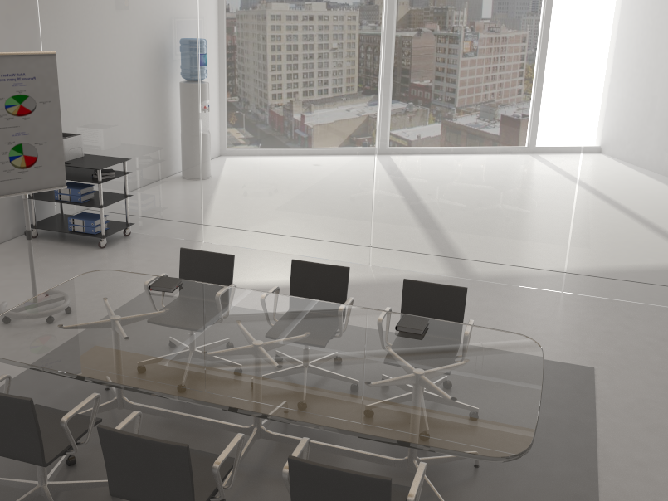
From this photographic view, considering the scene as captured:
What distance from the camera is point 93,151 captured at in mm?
8058

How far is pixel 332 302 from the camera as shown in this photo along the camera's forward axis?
15.2 ft

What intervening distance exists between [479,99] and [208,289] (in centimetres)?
326

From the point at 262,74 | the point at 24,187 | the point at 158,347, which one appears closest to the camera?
the point at 158,347

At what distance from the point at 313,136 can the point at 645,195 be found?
3105 millimetres

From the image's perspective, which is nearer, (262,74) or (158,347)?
(158,347)

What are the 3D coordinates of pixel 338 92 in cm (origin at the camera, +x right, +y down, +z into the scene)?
(4, -151, 701)

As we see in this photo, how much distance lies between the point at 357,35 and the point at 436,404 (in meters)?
4.29

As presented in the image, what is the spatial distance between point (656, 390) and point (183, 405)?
3273mm

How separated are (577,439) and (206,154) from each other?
471 cm

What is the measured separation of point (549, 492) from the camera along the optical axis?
4.05m

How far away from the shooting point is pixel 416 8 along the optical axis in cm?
656

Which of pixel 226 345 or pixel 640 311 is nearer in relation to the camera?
pixel 226 345

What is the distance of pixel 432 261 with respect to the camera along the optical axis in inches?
285

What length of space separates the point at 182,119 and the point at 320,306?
3.79 m

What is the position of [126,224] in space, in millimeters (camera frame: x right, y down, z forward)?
(-2264, -286, 8042)

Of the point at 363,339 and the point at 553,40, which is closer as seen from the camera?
the point at 363,339

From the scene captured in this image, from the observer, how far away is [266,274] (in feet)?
23.3

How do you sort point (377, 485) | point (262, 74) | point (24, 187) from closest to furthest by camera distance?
point (377, 485)
point (24, 187)
point (262, 74)

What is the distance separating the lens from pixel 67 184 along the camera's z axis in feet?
25.4

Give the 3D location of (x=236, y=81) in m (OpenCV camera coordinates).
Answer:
(-0.97, -1.68, 7.30)

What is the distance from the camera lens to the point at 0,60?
209 inches

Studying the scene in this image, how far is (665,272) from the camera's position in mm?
6578
